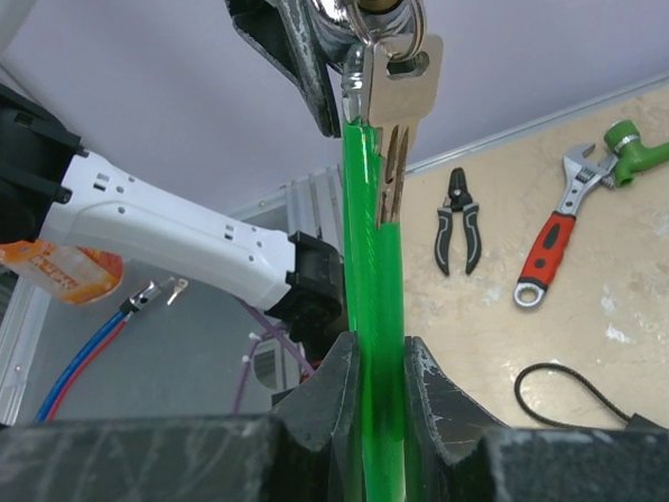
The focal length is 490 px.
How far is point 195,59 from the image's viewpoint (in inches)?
24.47

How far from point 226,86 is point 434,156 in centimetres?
31.1

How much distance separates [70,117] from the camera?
0.658 m

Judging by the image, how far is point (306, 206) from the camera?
0.741 meters

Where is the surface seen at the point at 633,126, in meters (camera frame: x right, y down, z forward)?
(0.370, -0.156, 0.565)

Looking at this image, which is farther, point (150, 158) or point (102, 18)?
point (150, 158)

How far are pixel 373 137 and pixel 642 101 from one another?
2.216 ft

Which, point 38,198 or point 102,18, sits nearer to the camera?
point 38,198

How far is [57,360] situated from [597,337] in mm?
718

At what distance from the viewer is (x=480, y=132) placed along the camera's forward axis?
2.427 feet

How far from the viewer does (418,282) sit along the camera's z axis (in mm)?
591

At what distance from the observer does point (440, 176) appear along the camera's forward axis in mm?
684

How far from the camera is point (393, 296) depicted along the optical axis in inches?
4.84

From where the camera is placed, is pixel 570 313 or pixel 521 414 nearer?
pixel 521 414

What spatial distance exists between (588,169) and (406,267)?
10.20 inches

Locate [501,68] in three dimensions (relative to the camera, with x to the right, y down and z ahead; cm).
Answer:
(23.4, -25.5, 66.4)

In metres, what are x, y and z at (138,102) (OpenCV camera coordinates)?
(-0.247, -0.189, 0.655)

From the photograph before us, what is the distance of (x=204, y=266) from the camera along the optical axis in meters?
0.430

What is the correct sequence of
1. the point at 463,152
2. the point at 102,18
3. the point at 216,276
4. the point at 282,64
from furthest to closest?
1. the point at 463,152
2. the point at 102,18
3. the point at 216,276
4. the point at 282,64

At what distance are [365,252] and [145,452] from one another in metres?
0.093

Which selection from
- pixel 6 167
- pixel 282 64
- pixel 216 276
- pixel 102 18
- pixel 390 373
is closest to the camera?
pixel 390 373

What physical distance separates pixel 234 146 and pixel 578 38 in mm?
505

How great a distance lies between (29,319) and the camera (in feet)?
2.676
